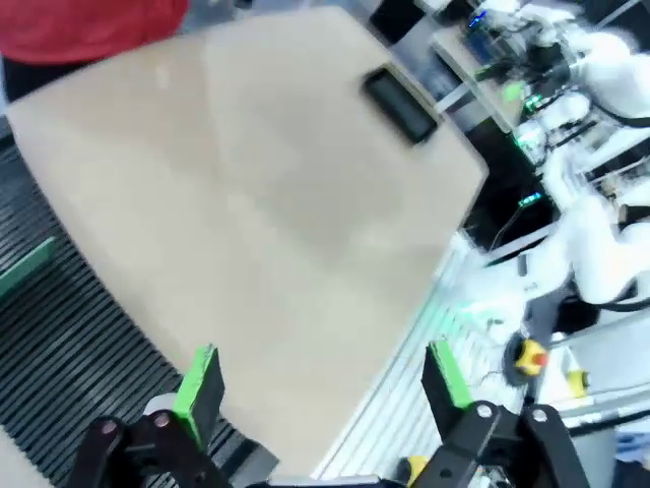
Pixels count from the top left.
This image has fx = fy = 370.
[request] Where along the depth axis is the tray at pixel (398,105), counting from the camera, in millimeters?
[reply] Depth: 756 millimeters.
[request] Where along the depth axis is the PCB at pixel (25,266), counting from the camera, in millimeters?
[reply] Depth: 245 millimeters.
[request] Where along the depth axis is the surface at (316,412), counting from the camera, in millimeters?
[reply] Depth: 410 millimeters.
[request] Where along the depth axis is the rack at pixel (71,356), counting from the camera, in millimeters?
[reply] Depth: 271 millimeters.
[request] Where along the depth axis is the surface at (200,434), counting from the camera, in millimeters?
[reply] Depth: 100 millimeters.
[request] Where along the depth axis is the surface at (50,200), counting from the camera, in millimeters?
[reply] Depth: 324 millimeters.
